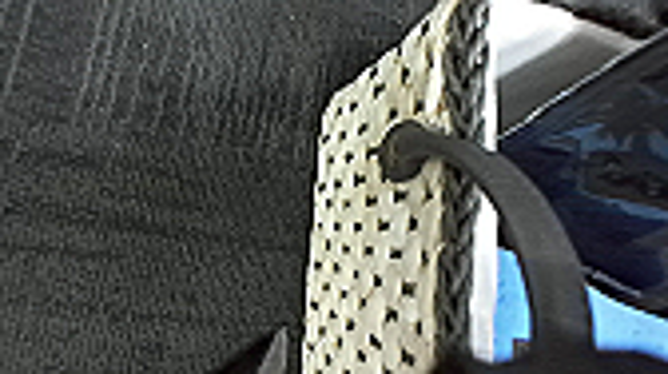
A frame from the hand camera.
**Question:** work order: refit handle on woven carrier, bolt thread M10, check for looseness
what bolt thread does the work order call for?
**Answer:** the work order calls for an M10 bolt thread.

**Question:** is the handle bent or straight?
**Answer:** the handle is bent into a curve.

**Question:** Need the farther of the point at 236,324 and the basket seen at 383,248 from the camera. Answer in a sentence.
**Answer:** The point at 236,324 is the farther one.

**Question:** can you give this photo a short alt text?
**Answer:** a close-up of a woven item with a curved handle beside a textured surface.

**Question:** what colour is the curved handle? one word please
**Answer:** black

